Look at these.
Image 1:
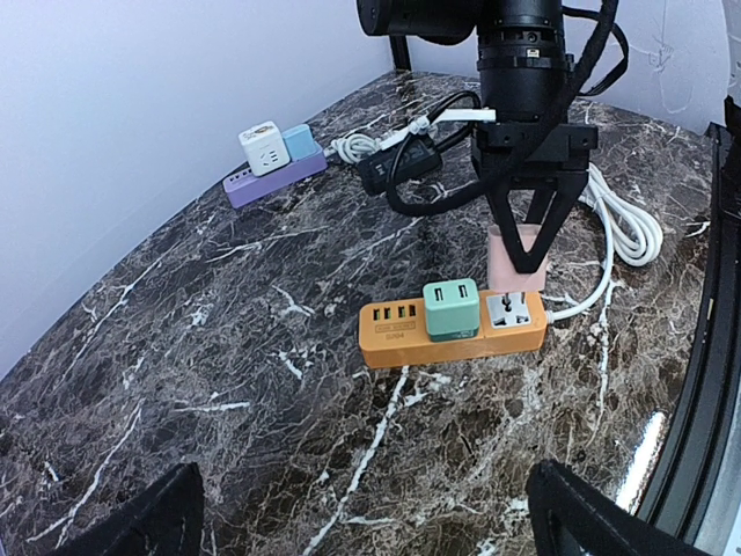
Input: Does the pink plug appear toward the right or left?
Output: right
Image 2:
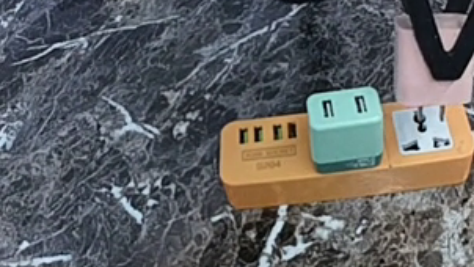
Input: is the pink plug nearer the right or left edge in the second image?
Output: right
